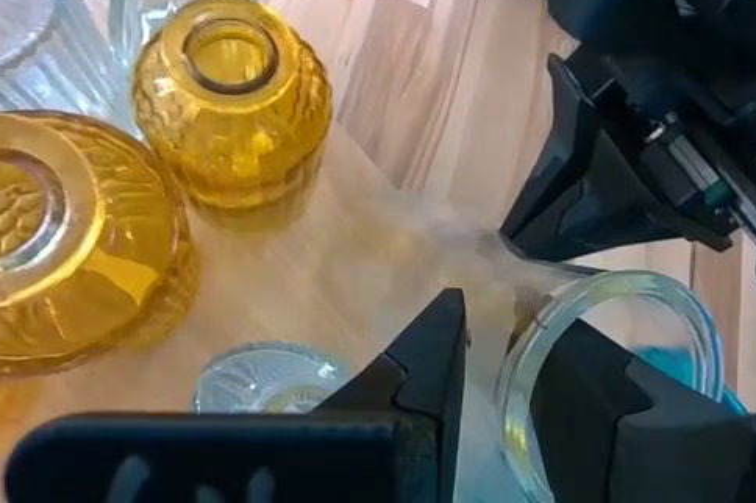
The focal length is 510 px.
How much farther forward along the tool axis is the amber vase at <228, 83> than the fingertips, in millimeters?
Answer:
Looks like 49 millimeters.
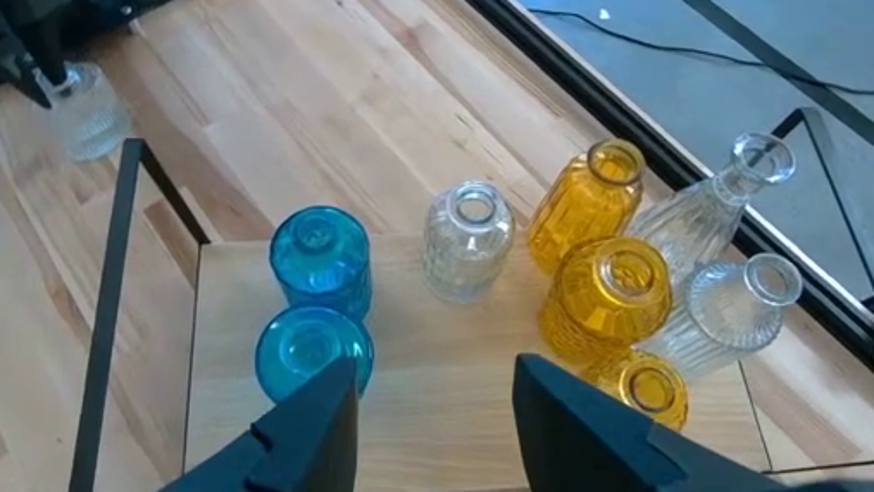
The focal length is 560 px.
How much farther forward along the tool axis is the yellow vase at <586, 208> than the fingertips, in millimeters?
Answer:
Looks like 264 millimeters.
